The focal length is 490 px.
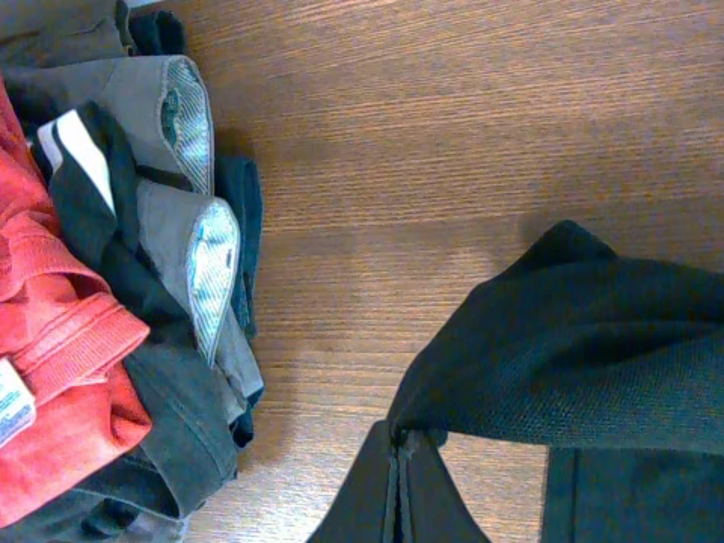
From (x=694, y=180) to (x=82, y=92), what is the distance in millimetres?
293

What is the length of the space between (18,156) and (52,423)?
0.387 feet

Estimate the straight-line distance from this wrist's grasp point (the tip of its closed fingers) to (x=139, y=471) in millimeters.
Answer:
169

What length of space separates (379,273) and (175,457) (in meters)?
0.129

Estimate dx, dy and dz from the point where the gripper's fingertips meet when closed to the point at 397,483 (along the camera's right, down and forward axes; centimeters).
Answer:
(-0.2, -0.3, -2.4)

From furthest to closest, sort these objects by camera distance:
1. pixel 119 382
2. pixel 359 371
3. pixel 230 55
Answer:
pixel 230 55, pixel 359 371, pixel 119 382

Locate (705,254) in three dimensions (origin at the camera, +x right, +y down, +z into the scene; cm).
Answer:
(15.9, -0.8, 21.3)

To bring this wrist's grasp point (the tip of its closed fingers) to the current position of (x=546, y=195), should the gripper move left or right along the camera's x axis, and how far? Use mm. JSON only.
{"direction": "right", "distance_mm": 84}

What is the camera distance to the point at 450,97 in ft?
0.821

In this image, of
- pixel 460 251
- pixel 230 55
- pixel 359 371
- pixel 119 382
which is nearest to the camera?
pixel 119 382

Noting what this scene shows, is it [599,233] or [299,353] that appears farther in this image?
[299,353]

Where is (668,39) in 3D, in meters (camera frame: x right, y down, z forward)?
(0.143, -0.108, 0.215)

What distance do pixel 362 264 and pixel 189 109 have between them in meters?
0.117

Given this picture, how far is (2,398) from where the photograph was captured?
20.2cm

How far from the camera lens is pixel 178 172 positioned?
24.9 cm

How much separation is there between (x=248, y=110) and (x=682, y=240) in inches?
9.46

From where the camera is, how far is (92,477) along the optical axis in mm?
217

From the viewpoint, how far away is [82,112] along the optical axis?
0.234 metres

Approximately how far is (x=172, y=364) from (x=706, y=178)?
0.255 m

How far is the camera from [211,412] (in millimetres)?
223

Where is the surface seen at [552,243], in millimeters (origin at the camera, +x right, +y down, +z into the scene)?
(92, -13, 228)

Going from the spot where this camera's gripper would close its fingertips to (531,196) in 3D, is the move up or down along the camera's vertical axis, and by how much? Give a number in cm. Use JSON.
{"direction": "up", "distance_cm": 7.1}

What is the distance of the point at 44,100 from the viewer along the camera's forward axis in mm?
251

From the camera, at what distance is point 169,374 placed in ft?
0.718

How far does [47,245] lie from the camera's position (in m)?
0.214

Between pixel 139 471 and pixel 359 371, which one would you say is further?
pixel 359 371

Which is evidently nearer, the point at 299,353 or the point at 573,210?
the point at 573,210
